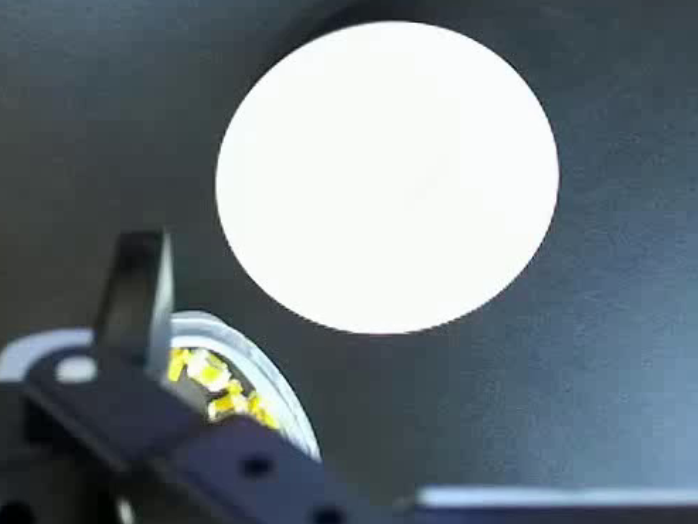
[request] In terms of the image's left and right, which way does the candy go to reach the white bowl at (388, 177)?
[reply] Right
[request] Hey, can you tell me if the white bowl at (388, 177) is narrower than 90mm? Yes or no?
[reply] No
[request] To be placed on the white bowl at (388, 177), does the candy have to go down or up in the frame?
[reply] Up
